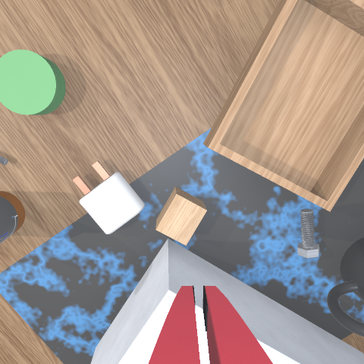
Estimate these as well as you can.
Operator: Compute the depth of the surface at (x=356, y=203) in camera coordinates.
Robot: approximately 31.5 centimetres
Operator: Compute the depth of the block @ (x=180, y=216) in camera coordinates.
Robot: approximately 27.8 centimetres
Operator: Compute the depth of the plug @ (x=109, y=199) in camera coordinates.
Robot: approximately 28.0 centimetres
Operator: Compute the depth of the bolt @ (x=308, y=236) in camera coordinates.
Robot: approximately 30.4 centimetres
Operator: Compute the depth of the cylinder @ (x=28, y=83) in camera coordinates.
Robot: approximately 25.5 centimetres
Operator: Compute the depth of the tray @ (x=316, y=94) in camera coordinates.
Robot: approximately 28.9 centimetres
